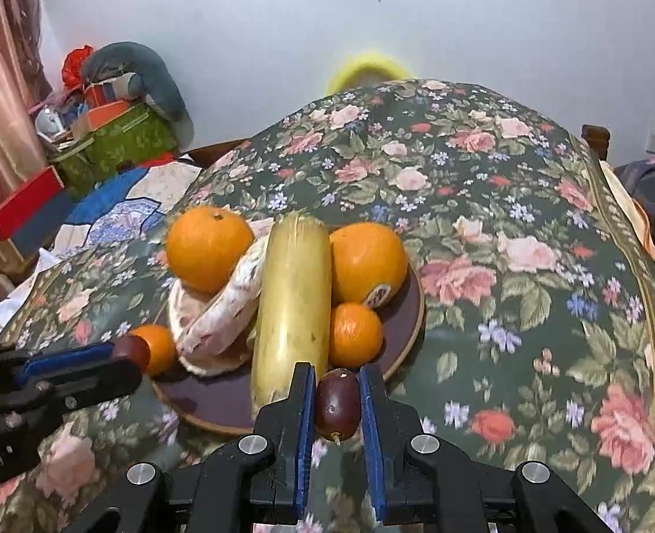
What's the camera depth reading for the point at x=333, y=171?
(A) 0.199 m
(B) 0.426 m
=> B
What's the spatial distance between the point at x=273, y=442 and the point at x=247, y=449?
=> 0.008 m
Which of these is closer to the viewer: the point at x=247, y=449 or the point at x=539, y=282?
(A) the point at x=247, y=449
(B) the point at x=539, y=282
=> A
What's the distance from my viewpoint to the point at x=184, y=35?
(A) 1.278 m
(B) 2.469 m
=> A
